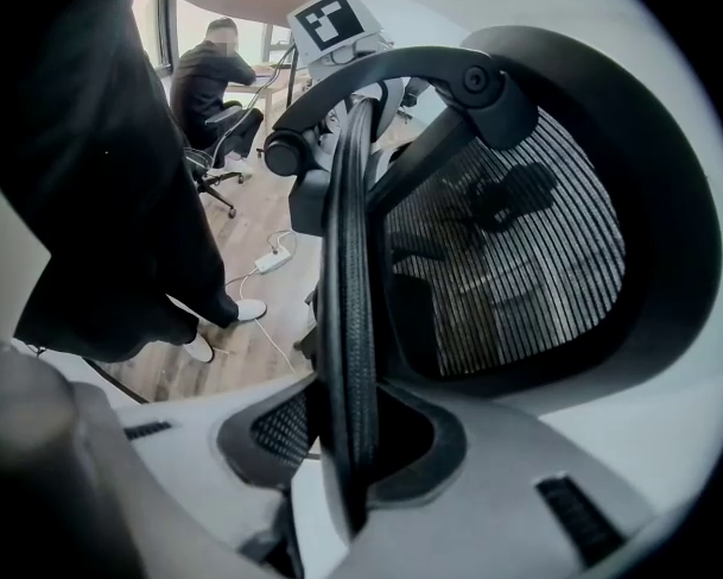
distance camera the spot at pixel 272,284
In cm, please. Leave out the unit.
102.7
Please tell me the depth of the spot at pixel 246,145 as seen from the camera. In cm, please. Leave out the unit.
94.4
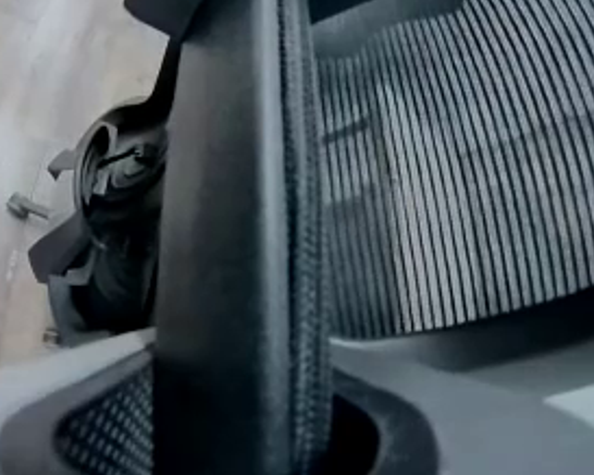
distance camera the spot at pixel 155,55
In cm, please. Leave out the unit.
112.5
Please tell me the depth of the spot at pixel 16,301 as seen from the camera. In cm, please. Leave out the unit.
72.5
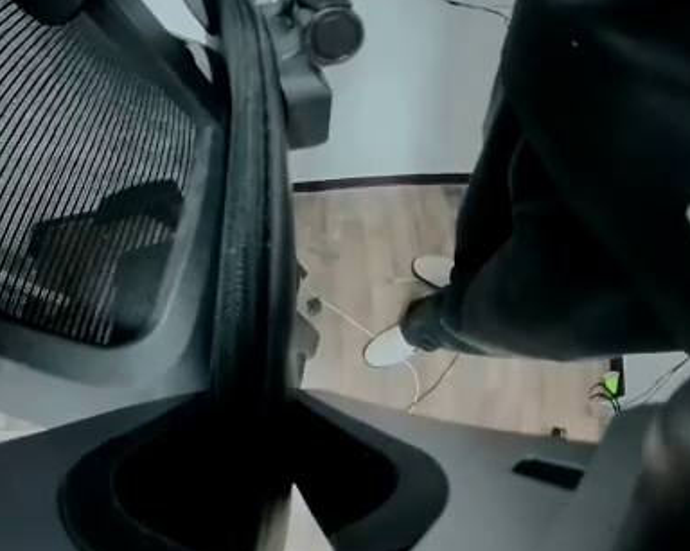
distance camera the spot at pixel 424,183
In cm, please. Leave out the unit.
125.5
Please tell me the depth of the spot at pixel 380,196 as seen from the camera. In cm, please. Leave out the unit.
122.7
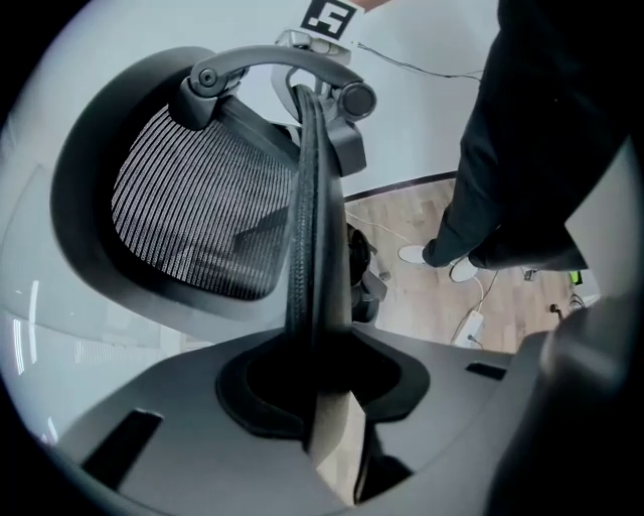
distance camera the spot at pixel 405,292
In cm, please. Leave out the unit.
89.7
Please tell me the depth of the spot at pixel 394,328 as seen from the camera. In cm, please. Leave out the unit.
86.5
